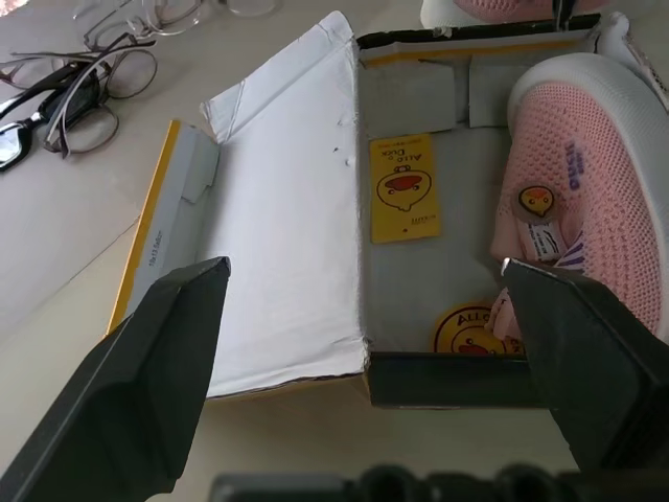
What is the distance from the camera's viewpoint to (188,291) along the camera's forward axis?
76 mm

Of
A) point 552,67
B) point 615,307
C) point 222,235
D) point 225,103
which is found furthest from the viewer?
point 225,103

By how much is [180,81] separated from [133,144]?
0.245ft

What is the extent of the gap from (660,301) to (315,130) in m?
0.164

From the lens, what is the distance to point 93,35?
1.293 ft

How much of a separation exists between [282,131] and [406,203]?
8.2cm

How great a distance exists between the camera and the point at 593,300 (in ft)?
0.230

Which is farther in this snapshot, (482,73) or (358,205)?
(482,73)

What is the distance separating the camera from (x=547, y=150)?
0.204 meters

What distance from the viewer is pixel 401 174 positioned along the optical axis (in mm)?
250

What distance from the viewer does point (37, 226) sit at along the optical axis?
291 millimetres

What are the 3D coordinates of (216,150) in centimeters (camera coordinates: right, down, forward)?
(-8.2, -7.4, 29.1)

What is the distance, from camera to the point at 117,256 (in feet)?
0.856

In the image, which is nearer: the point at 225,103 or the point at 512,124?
the point at 512,124

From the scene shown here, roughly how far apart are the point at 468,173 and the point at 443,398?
14.6cm

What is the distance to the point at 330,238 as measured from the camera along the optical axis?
0.167 metres

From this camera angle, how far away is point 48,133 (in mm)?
321

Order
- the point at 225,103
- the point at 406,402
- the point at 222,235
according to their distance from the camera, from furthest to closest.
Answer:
the point at 225,103, the point at 222,235, the point at 406,402

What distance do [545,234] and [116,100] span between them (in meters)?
0.350

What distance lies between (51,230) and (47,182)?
0.174ft

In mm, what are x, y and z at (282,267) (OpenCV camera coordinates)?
(-22, 6, 182)

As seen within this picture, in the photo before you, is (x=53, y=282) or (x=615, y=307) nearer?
(x=615, y=307)

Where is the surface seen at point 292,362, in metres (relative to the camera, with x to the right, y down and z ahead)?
(-0.014, 0.039, 0.147)
